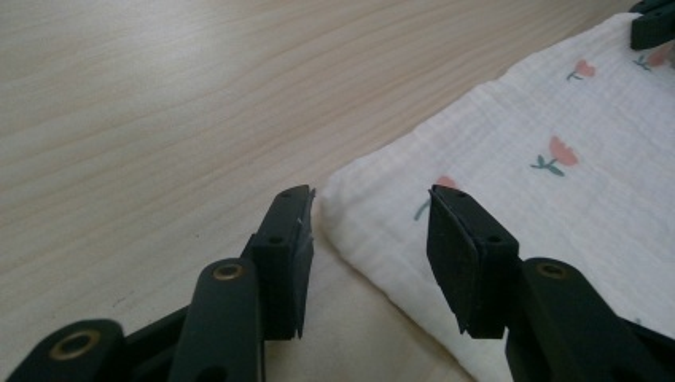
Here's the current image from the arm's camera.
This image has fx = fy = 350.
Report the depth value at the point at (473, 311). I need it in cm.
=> 7.5 cm
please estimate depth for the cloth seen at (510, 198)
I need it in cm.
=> 15.6 cm
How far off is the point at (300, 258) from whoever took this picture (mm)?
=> 80 mm
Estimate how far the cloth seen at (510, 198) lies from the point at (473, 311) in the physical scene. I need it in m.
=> 0.097 m
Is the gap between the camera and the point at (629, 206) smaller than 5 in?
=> no
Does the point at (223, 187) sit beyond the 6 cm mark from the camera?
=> yes
